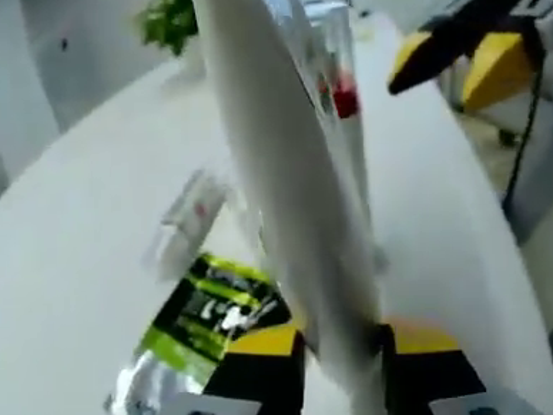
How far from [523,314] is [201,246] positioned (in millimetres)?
255

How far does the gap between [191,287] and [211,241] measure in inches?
2.00

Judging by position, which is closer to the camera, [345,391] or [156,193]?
[345,391]

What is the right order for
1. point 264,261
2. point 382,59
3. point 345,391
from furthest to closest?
point 382,59
point 264,261
point 345,391

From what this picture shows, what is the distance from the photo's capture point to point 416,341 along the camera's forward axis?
0.084m

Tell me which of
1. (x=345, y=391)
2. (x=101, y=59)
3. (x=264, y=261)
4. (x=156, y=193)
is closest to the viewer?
(x=345, y=391)

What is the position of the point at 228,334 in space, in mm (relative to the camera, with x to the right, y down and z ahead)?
(-34, 82, 185)

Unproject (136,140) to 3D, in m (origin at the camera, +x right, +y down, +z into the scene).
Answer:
(-0.279, -0.124, 0.535)

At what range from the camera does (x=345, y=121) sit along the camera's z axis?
12.4 cm

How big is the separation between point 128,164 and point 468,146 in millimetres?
484

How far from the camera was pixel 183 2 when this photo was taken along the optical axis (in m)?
0.706

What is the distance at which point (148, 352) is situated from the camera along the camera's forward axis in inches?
7.38

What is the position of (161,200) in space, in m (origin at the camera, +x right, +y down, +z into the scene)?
(-0.136, -0.007, 0.340)

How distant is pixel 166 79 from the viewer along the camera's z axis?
0.983m

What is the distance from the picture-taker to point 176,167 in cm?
39.5

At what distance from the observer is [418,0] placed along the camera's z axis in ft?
5.096

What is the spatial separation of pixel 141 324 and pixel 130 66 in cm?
263.0

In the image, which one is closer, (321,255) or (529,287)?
(321,255)

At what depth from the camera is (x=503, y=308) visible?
0.143 metres

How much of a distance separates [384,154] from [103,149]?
56.3 cm

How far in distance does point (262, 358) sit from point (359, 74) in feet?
1.794

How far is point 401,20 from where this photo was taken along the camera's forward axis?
167.4 centimetres

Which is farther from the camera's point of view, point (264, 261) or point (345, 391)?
point (264, 261)
